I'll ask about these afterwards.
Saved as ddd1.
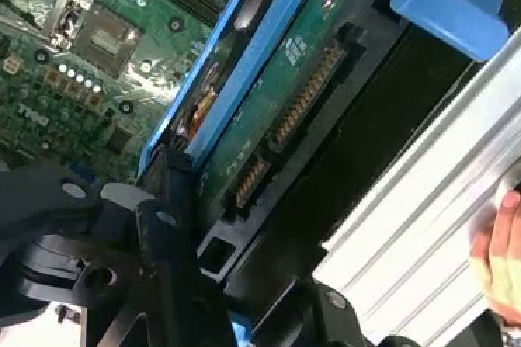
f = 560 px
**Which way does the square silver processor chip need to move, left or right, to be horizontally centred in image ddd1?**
right

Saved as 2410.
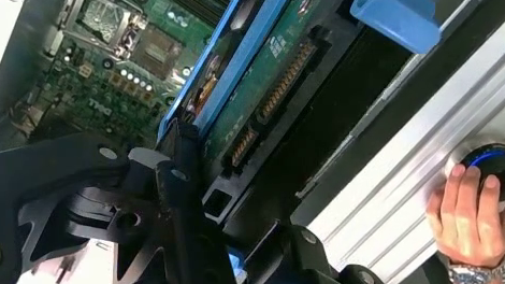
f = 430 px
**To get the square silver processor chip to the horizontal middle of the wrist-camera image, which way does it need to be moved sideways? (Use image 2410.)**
right

